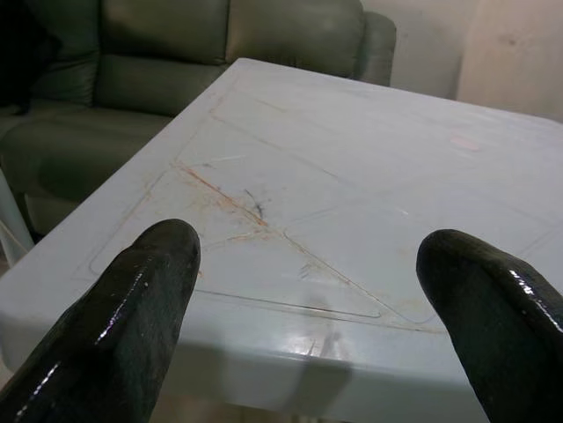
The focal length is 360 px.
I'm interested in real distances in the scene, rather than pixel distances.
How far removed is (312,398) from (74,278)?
0.131 meters

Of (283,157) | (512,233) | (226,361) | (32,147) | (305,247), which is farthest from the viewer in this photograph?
(32,147)

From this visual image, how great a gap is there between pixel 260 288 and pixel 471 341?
129 millimetres

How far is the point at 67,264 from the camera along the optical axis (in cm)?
18.4

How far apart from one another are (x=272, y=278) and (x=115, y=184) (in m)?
0.142

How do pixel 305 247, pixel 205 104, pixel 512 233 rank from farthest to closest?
pixel 205 104
pixel 512 233
pixel 305 247

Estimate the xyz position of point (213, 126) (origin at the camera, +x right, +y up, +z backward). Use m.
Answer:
(-0.081, 0.094, -0.406)

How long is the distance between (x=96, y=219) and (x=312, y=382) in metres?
0.161

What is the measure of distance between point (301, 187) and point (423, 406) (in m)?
0.187

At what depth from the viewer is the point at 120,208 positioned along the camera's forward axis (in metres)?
0.236

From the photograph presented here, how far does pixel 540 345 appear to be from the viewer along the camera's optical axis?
0.199ft

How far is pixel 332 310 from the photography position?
19.0 centimetres

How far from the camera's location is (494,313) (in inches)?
2.82

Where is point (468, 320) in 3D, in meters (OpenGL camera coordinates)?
(0.042, -0.025, -0.080)

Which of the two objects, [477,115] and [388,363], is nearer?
[388,363]

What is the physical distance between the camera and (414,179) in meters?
0.369

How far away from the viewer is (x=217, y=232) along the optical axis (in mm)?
232

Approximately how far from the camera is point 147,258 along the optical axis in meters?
0.075

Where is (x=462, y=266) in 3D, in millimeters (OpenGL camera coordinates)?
(42, -14, -83)

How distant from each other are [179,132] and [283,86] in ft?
1.092

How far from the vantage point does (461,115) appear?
2.342 feet

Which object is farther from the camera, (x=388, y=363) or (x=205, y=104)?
(x=205, y=104)
